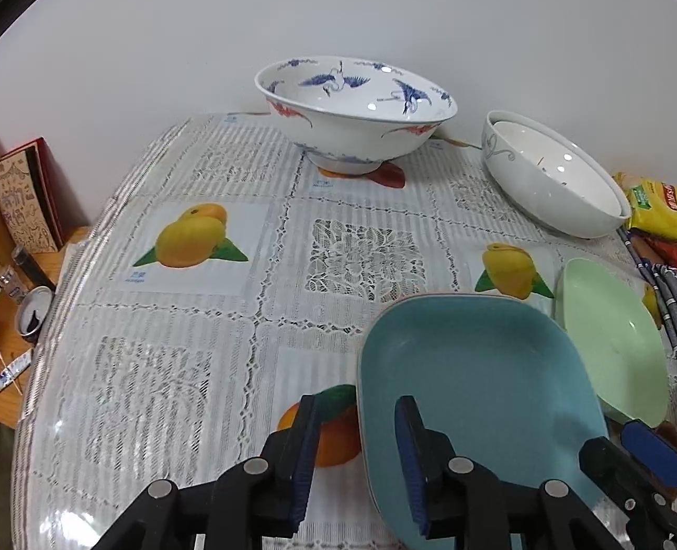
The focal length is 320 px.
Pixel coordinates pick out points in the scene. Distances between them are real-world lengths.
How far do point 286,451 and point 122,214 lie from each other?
0.26 m

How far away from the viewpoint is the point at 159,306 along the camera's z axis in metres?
0.18

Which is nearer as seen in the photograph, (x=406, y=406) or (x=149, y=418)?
(x=406, y=406)

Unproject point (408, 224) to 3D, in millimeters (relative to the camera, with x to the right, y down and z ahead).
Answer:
(56, -42, 256)

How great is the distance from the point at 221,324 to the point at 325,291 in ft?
0.23

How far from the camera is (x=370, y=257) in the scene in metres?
0.23

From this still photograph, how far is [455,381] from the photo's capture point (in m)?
0.17

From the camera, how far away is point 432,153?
0.35 metres

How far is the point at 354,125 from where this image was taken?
0.21m

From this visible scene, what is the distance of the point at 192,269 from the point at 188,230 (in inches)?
1.59

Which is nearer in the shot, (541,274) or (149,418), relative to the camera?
(149,418)

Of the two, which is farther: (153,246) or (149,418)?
(153,246)

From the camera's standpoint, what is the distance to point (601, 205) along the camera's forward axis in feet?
0.95

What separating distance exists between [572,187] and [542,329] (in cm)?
28.4

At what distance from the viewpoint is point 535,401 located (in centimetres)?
15.8

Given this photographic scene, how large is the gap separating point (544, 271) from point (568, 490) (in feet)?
0.76

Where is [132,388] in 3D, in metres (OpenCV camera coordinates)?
(-0.122, 0.060, 0.151)

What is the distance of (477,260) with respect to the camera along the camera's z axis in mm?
231

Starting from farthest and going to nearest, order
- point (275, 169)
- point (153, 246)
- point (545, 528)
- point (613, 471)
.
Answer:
point (275, 169) > point (153, 246) > point (613, 471) > point (545, 528)

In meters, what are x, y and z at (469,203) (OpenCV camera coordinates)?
(0.124, -0.073, 0.290)

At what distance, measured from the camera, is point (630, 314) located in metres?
0.23

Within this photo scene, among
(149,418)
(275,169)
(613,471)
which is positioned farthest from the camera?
(275,169)

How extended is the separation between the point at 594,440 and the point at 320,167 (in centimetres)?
29.4
